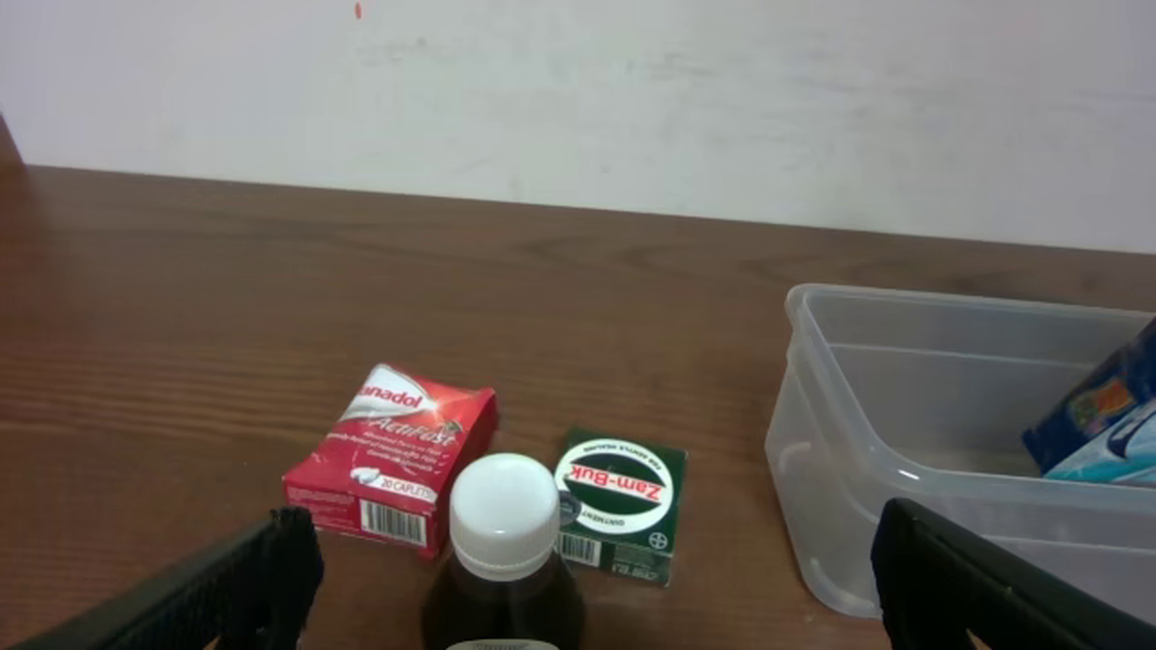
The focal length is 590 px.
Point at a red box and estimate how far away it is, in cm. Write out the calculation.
Pixel: (371, 484)
Edges: (352, 534), (423, 380)
Span in pixels = sqrt((423 - 352)**2 + (534 - 380)**2) = 170 px
Physical span ~ 8.0 cm
Distance from the camera = focal length * physical span / span in pixels = 590 * 8.0 / 170 = 27.8 cm
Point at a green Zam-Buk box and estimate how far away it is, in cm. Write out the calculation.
Pixel: (616, 475)
Edges: (603, 570), (631, 441)
Span in pixels = sqrt((631 - 603)**2 + (570 - 441)**2) = 132 px
Physical span ~ 6.3 cm
Distance from the camera = focal length * physical span / span in pixels = 590 * 6.3 / 132 = 28.2 cm
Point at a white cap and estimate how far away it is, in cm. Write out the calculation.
Pixel: (503, 499)
Edges: (504, 454), (504, 580)
Span in pixels = 580 - 454 = 126 px
Physical span ~ 3.4 cm
Distance from the camera = focal length * physical span / span in pixels = 590 * 3.4 / 126 = 15.9 cm
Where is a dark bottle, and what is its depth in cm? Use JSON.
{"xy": [503, 602], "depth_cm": 16.4}
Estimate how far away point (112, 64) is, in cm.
53.9
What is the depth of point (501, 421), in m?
0.342
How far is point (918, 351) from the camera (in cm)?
31.0
